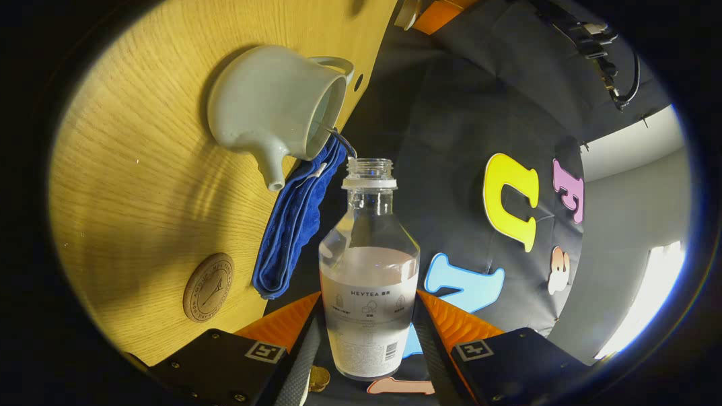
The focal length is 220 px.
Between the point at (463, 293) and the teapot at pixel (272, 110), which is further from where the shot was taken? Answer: The point at (463, 293).
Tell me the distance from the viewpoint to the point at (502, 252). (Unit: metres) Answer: 0.520 m.
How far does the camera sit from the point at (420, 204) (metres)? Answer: 0.501 m.
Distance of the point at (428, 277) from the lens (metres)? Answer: 0.452 m.
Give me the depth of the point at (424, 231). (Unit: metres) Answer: 0.484 m.
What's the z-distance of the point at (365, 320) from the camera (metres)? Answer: 0.094 m.
